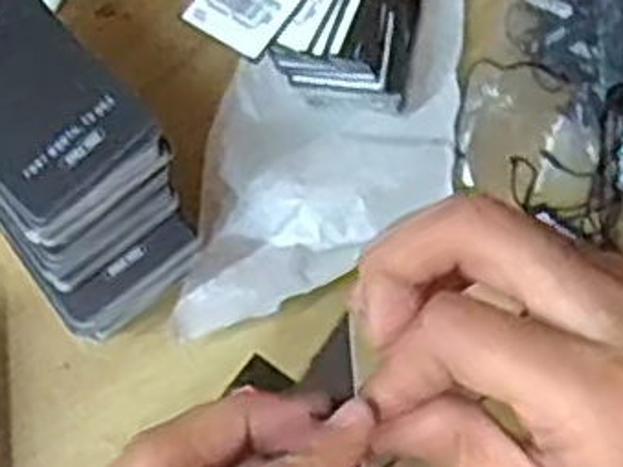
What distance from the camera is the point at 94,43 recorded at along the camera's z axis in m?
0.455

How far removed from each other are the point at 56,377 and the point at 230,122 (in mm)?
119

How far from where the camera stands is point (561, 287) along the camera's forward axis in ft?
0.749

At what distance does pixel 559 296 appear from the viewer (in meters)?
0.229

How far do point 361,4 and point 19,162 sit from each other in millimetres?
147

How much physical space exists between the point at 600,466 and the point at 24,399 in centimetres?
25.1

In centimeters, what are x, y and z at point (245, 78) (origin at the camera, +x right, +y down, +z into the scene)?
(-2.7, -6.3, 44.8)

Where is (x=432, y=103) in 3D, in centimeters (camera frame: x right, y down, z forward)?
(4.8, -5.2, 44.2)

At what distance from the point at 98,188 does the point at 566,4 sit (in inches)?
7.88

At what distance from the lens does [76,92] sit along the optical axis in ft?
1.162

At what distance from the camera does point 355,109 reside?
1.456 ft

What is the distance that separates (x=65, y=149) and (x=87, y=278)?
47mm

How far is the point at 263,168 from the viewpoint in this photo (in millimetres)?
431

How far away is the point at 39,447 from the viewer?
40.4 centimetres

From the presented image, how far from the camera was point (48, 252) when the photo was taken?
0.363 meters

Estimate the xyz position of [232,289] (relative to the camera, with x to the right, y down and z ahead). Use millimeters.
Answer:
(-29, 21, 411)

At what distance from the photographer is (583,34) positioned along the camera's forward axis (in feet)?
1.421

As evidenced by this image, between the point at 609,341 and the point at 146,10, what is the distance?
293 mm
